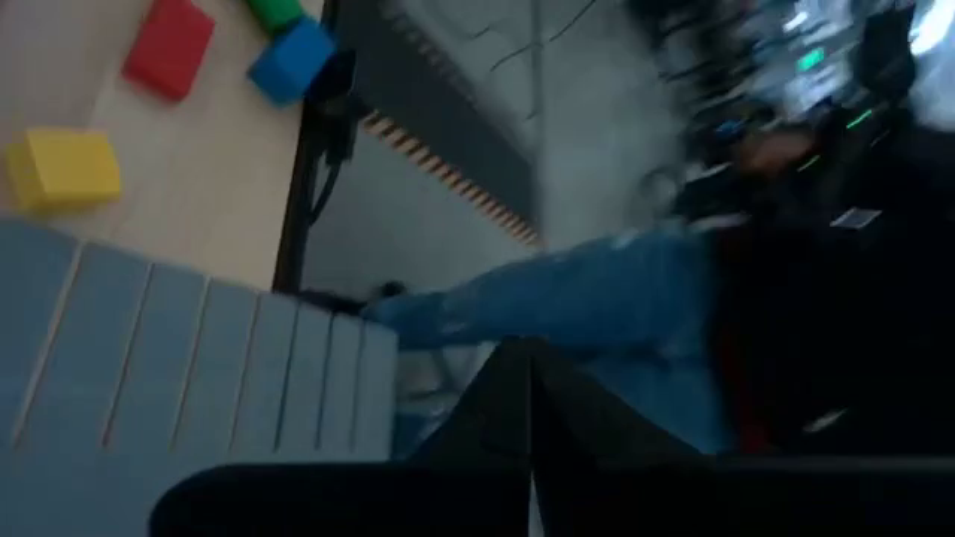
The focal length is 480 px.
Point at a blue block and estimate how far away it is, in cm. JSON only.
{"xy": [287, 67], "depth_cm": 33.0}
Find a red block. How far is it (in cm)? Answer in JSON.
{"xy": [164, 58], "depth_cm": 27.4}
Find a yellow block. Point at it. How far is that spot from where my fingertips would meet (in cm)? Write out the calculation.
Where the fingertips would meet: pixel (526, 357), depth ≈ 11.0 cm
Yellow block: pixel (61, 163), depth ≈ 21.5 cm
Ahead = object depth - fingertip depth = 21.5 - 11.0 = 10.5 cm
Right of the fingertips ≈ -19.9 cm
Down from the fingertips ≈ -6.9 cm
Distance = √(ahead² + right² + down²) = √(10.5² + (-19.9)² + (-6.9)²) = 23.5 cm
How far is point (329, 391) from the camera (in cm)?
35.4
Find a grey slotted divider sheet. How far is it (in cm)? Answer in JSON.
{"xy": [176, 373], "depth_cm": 26.6}
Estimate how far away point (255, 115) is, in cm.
33.5
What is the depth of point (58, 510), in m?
0.22
